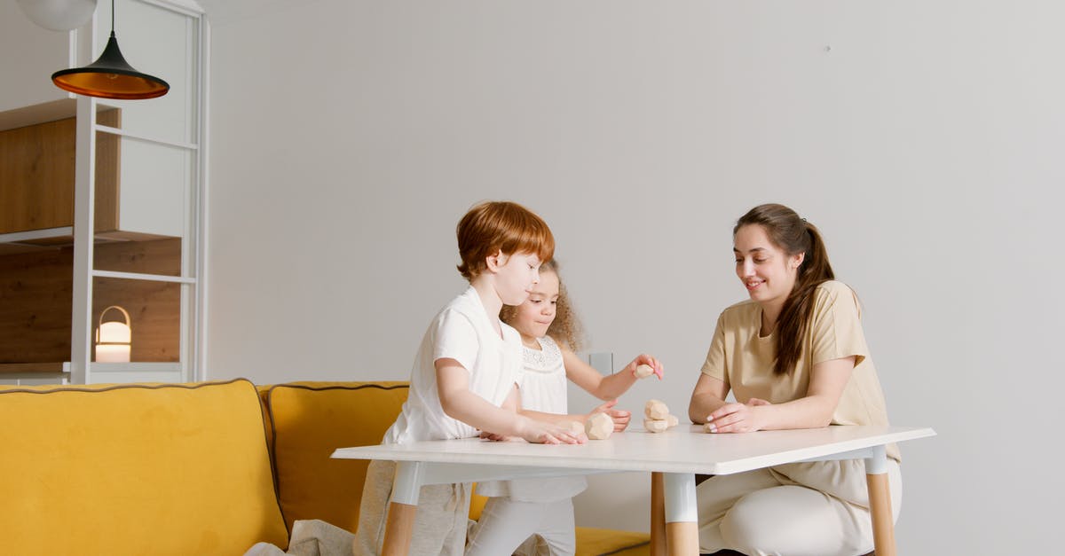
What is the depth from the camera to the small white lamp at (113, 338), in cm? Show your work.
Opposite edges: (113, 305), (113, 363)
Physical size across the line of sight ~ 27.5 cm
Size in pixels = 363 - 305 = 58 px
Focal length ~ 960 px
Depth = focal length * physical size / size in pixels = 960 * 27.5 / 58 = 455.2 cm
